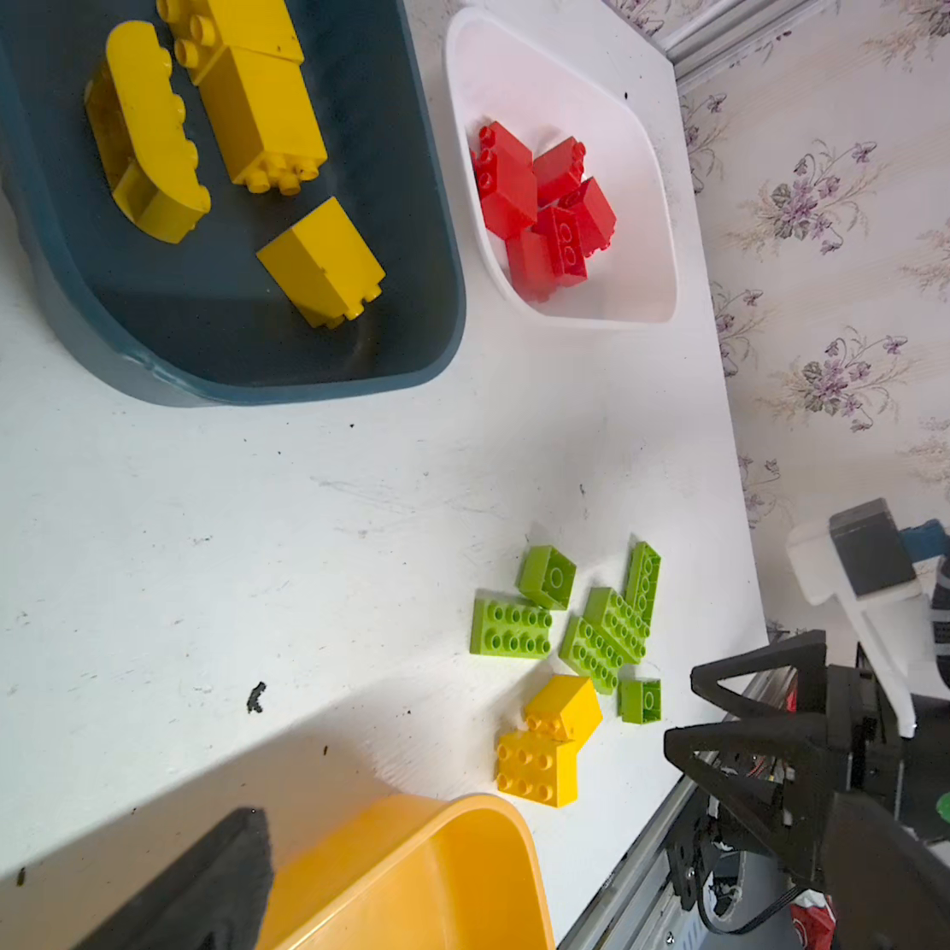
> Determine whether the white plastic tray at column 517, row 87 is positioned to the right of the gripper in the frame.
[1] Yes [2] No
2
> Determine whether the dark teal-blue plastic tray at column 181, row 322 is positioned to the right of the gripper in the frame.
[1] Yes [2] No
2
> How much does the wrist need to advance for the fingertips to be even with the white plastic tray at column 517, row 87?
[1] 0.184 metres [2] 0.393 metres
2
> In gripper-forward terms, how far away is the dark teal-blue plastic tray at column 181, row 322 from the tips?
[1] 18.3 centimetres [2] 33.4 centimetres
1
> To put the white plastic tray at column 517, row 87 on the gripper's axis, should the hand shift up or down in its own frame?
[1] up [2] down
1
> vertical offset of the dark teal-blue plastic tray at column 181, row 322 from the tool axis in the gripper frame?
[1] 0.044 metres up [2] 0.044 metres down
1
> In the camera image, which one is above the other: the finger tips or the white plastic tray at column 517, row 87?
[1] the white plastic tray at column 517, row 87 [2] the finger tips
1
